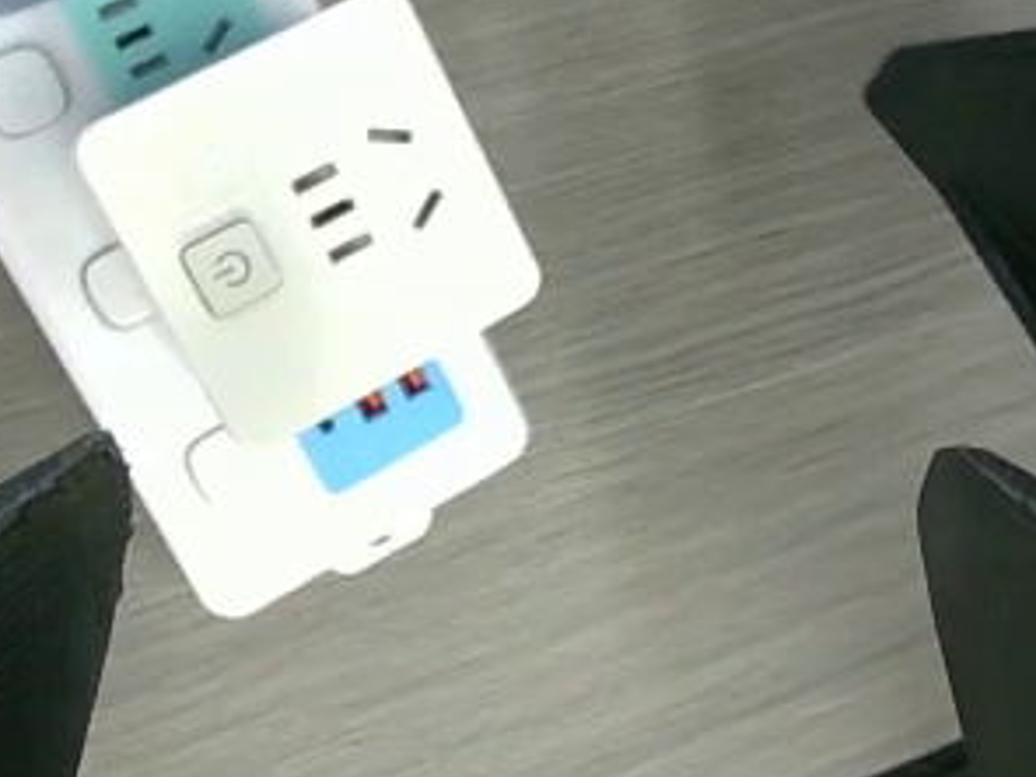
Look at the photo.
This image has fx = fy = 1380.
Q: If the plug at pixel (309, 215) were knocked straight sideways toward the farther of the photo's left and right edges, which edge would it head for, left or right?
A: right
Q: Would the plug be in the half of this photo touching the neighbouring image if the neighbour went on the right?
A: no
